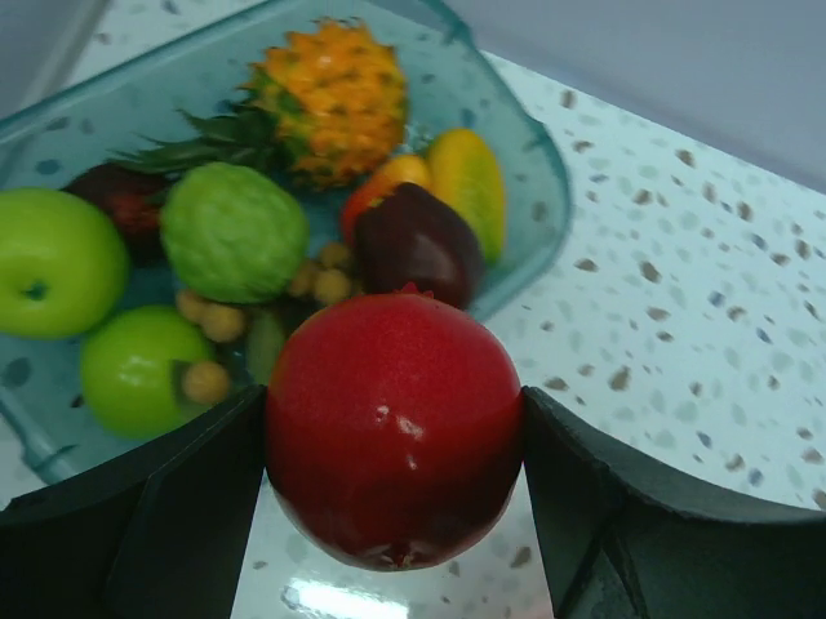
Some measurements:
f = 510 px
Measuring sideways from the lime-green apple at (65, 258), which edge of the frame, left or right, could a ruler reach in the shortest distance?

left

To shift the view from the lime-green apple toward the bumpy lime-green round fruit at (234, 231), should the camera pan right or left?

right

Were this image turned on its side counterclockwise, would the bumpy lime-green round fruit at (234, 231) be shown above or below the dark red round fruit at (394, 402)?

below

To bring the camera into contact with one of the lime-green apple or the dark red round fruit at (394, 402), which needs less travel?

the dark red round fruit

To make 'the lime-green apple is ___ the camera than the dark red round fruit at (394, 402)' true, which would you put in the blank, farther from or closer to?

farther from

